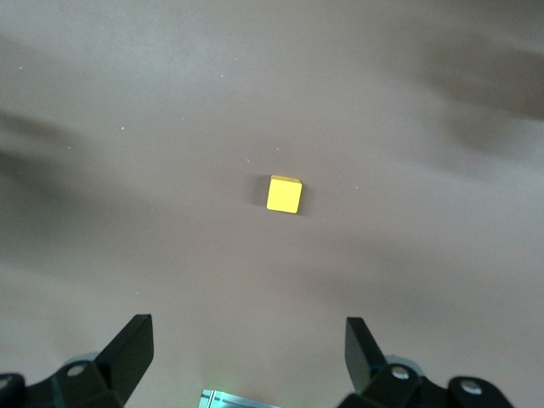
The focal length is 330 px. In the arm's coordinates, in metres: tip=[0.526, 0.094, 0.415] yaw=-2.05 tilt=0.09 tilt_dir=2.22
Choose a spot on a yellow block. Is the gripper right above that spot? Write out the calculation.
Yellow block: pixel (286, 189)
Where the gripper would land: (273, 197)
Offset right in the image ≈ 0.019 m
Offset up in the image ≈ 0.012 m
Image right, in the arm's axes = (cos(yaw), sin(yaw)) = (cos(-2.05), sin(-2.05)) = (-0.461, -0.887)
Image up, in the arm's axes = (-sin(yaw), cos(yaw)) = (0.887, -0.461)
Move = offset right × image right + offset up × image up = 0.019 × (-0.461, -0.887) + 0.012 × (0.887, -0.461) = (0.002, -0.022) m
Target = tip + move = (0.526, 0.094) + (0.002, -0.022) = (0.528, 0.072) m
Distance to move = √(0.002² + (-0.022)²) = 0.022 m
Lined up (within 0.02 m)? 0.022 ≥ 0.02, so no
